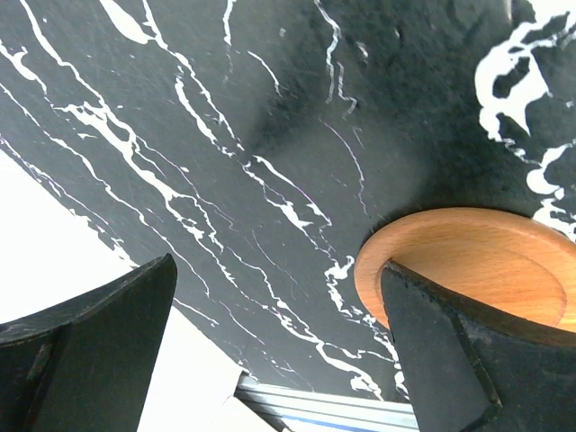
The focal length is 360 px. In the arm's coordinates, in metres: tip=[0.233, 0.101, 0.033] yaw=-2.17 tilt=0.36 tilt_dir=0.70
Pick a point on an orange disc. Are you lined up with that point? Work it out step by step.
Orange disc: pixel (499, 258)
Spot straight below the gripper: (294, 227)
Error right in the picture ≈ 0.081 m
Error up in the picture ≈ 0.019 m (measured parallel to the ground, though from here the point appears below the landing spot)
Picture right, in the arm's axes = (cos(yaw), sin(yaw)) = (cos(-2.17), sin(-2.17)) = (-0.564, -0.826)
Picture up, in the arm's axes = (-sin(yaw), cos(yaw)) = (0.826, -0.564)
Move = error right × picture right + error up × picture up = 0.081 × (-0.564, -0.826) + 0.019 × (0.826, -0.564) = (-0.030, -0.078) m
Target = tip + move = (0.233, 0.101) + (-0.030, -0.078) = (0.203, 0.023) m
Length of the move = √((-0.030)² + (-0.078)²) = 0.084 m
Lined up (within 0.02 m)? 0.084 ≥ 0.02, so no
